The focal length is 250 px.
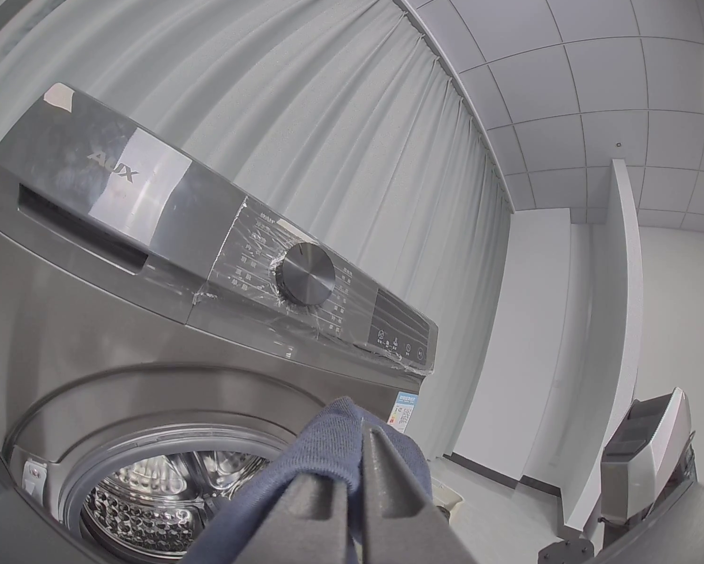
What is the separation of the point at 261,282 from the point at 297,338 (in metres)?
0.067

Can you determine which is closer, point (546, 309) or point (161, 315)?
point (161, 315)

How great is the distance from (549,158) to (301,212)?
2.583 m

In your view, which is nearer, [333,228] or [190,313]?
[190,313]

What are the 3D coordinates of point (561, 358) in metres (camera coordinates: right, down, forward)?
(2.031, 0.716, 1.861)

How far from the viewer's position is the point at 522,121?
67.28 inches

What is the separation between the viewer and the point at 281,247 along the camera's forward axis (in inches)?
8.68

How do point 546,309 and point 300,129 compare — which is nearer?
point 300,129

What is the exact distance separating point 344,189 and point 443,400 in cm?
162.0

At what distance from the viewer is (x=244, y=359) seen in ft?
0.654

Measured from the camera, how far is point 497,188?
2333 mm

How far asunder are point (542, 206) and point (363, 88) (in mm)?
2681

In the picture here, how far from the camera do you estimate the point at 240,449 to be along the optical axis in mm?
197

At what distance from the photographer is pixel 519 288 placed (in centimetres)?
233.1

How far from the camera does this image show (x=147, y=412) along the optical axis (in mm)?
152

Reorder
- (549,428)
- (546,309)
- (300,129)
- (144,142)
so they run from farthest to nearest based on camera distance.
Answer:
1. (546,309)
2. (549,428)
3. (300,129)
4. (144,142)

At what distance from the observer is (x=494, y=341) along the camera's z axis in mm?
2253

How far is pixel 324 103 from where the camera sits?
2.885 feet

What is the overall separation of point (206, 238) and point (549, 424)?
2.802m

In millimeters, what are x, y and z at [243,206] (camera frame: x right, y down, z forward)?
(-94, -67, 198)

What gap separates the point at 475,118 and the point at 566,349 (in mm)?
2334

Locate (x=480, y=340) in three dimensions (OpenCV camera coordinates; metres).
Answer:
(1.189, 0.527, 2.081)

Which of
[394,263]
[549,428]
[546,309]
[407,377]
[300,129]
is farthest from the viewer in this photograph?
[546,309]
